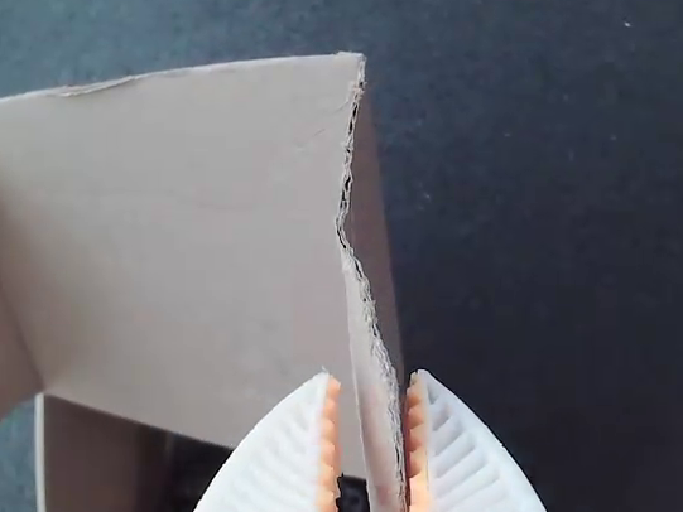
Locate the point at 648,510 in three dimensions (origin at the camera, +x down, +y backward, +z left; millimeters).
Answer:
(105, -246, -127)

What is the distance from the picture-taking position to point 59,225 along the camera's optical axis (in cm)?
20.4

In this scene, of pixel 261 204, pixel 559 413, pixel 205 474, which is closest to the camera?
pixel 261 204

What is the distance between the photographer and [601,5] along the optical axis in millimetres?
279

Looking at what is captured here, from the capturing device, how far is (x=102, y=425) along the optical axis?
0.29 metres

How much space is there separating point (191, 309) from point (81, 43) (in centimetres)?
29.6

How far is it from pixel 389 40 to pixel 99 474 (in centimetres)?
24.7

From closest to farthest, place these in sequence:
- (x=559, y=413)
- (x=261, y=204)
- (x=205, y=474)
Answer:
(x=261, y=204) → (x=559, y=413) → (x=205, y=474)

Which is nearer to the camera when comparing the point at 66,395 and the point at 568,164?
the point at 66,395

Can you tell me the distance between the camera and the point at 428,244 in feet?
0.98

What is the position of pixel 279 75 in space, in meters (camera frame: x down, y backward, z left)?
(-0.040, -0.150, 0.014)

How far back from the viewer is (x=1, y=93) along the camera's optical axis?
17.45 inches

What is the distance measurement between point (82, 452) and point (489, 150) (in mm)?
225

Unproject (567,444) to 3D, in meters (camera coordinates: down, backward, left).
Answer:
(0.077, -0.264, -0.093)

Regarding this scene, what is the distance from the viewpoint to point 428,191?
11.89 inches

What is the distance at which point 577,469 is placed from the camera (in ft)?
0.86

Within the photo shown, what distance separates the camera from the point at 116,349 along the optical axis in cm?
21.9

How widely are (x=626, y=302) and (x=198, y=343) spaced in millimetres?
169

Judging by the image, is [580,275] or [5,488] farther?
[5,488]

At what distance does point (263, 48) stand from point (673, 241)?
0.734 ft

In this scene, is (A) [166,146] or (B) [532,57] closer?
(A) [166,146]

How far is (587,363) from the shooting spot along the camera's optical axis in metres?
0.27

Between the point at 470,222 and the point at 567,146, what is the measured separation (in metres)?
0.05
